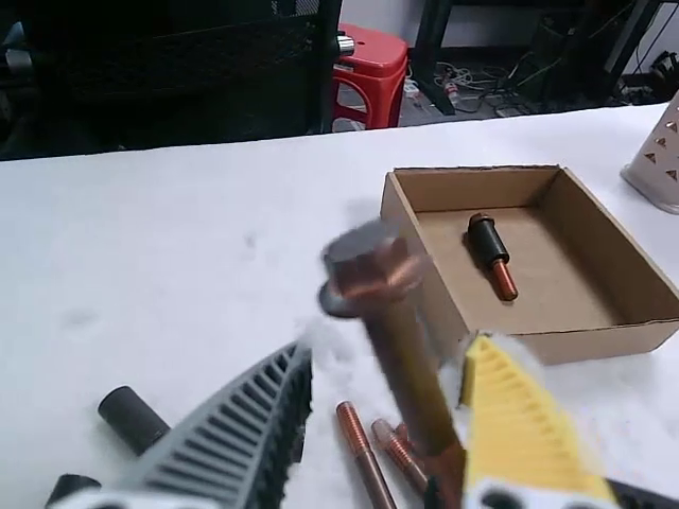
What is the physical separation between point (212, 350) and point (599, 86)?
2.220 metres

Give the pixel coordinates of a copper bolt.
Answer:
[366,266]

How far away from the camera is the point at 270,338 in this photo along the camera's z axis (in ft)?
0.965

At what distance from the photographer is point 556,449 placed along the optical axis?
0.084 m

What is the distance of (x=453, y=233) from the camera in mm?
381

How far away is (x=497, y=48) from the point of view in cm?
233.0

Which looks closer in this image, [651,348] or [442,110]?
[651,348]

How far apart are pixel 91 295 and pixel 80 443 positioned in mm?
101

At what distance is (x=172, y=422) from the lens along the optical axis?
0.248m

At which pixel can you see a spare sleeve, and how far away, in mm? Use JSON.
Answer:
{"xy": [131, 417], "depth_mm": 227}

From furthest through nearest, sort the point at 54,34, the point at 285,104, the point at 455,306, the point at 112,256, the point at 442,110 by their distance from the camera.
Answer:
the point at 442,110 → the point at 285,104 → the point at 54,34 → the point at 112,256 → the point at 455,306

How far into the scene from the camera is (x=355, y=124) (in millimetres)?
1555

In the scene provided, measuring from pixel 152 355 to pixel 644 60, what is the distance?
253.9 cm

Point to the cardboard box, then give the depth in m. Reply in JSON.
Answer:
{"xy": [594, 339], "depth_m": 0.284}

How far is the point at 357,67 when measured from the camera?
143.0cm

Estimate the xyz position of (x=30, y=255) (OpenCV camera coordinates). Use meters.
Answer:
(-0.208, -0.001, 0.322)

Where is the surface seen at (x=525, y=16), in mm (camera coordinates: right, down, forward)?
(868, -1128, 2251)

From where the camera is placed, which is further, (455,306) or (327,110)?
(327,110)

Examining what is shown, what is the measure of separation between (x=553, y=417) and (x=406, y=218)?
0.243 metres

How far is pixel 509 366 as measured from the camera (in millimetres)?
108
